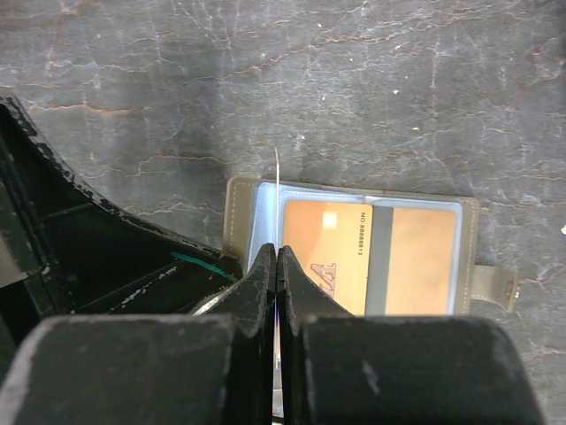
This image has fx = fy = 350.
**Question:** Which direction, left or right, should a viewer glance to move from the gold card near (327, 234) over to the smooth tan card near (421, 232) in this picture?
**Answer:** right

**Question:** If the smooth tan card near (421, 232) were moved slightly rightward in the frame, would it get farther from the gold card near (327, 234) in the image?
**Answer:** yes

